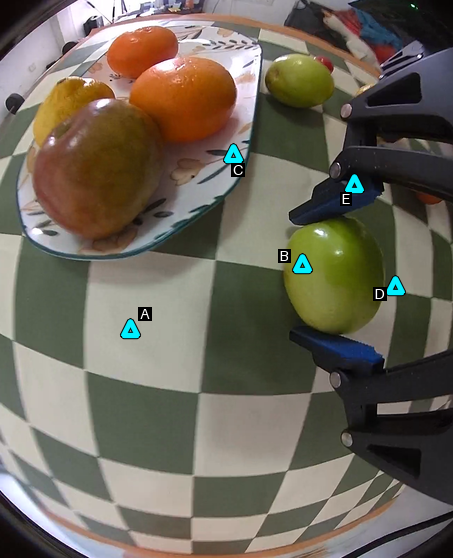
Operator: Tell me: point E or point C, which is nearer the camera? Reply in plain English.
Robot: Point E is the nearer one.
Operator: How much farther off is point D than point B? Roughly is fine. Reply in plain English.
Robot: That's about 0.05 m.
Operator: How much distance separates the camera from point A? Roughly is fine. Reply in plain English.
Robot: Roughly 0.11 m.
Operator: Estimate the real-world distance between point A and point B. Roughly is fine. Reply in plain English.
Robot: About 0.10 m.
